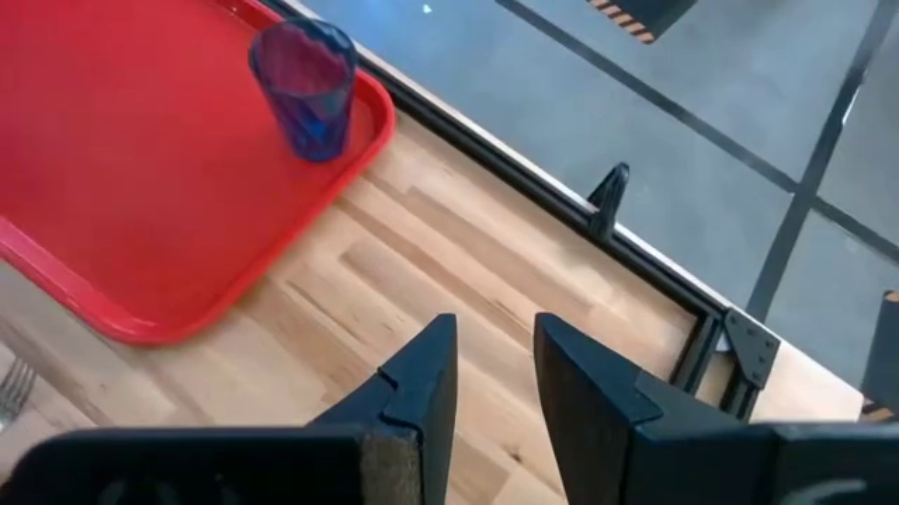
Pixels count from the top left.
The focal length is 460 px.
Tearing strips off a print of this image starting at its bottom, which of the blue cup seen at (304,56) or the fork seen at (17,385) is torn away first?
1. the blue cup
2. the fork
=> 2.
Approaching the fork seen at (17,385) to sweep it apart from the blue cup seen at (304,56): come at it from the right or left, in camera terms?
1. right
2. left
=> 1.
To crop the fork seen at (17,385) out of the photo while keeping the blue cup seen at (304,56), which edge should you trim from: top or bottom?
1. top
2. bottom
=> 2.
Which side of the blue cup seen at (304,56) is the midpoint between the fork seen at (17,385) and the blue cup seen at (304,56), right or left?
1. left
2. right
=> 1.
